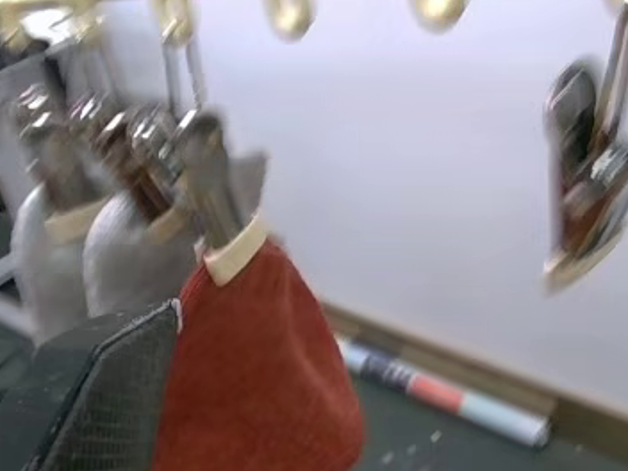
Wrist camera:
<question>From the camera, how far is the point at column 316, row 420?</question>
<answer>Roughly 9.3 in</answer>
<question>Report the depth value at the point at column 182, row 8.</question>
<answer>Roughly 7.9 in</answer>
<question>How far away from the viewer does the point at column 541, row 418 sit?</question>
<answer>Roughly 46.1 in</answer>
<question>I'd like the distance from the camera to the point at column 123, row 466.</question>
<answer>Roughly 3.2 in</answer>
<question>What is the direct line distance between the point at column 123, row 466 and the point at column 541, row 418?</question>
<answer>Roughly 47.2 in</answer>
